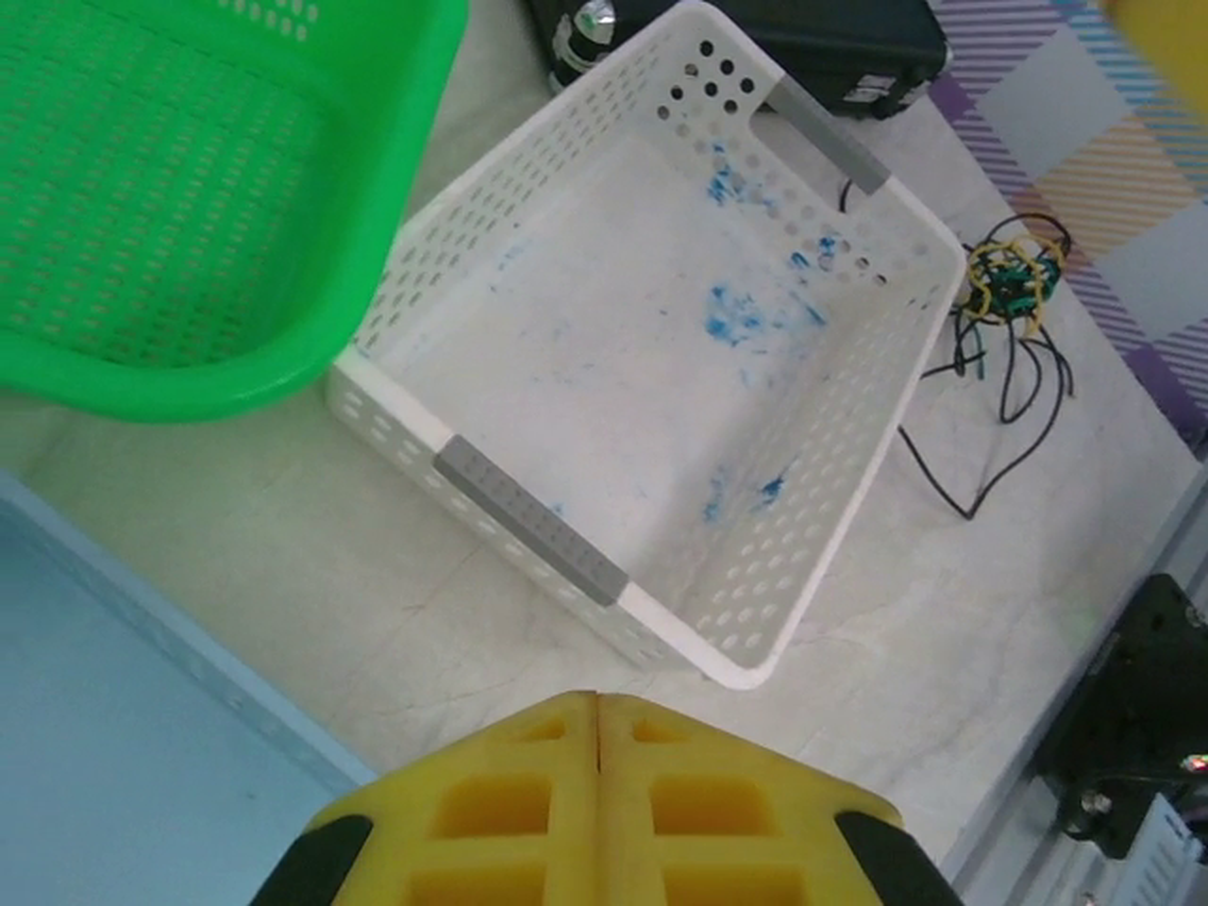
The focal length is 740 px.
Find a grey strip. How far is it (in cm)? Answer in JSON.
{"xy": [463, 463], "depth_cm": 25.3}
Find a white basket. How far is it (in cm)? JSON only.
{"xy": [635, 350], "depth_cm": 39.8}
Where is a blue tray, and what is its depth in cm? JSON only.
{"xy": [161, 778], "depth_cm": 25.5}
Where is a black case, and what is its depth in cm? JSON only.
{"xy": [865, 57], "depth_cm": 48.0}
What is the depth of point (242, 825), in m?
0.26
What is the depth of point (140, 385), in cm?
20.7
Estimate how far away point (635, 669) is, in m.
0.34
